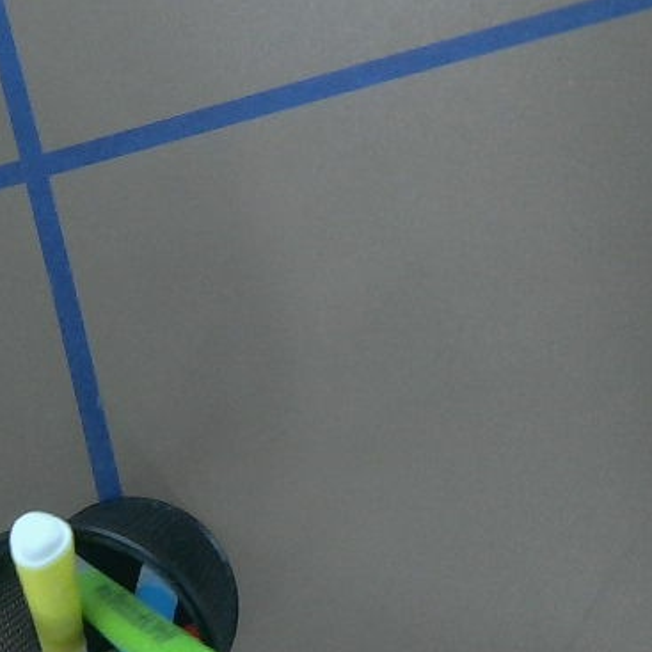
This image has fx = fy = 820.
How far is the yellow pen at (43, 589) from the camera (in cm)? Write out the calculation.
Physical size ~ 1.5 cm
Opposite edges: (23, 593), (77, 583)
Size in the image = sqrt((77 - 23)**2 + (593 - 583)**2) = 55 px
Depth = focal length * physical size / size in the image = 820 * 1.5 / 55 = 22.4 cm
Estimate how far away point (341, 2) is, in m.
0.333
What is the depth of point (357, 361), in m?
0.320
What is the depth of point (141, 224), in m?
0.334
